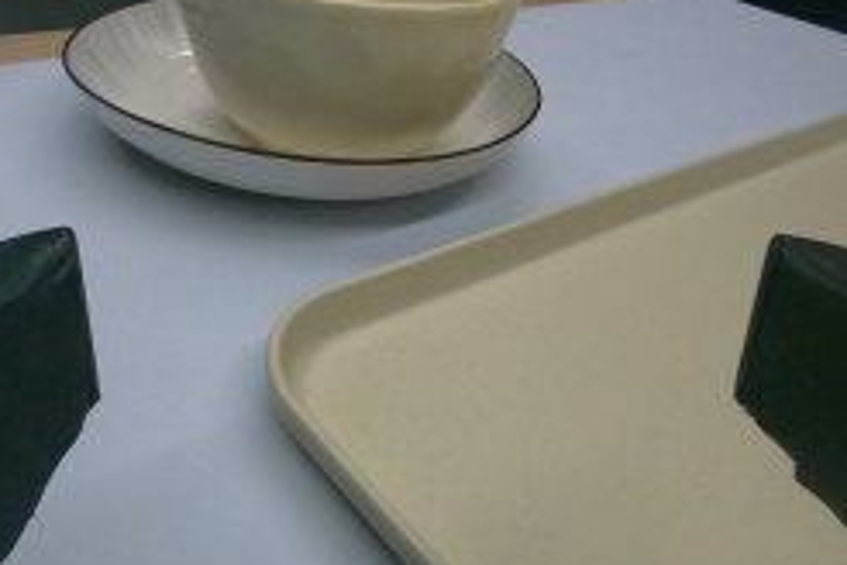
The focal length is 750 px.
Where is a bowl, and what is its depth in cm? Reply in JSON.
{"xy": [346, 12], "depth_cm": 20.9}
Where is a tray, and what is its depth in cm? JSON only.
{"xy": [504, 377], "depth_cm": 19.4}
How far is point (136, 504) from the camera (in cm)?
15.1
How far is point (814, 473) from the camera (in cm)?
8.3
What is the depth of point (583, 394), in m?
0.19
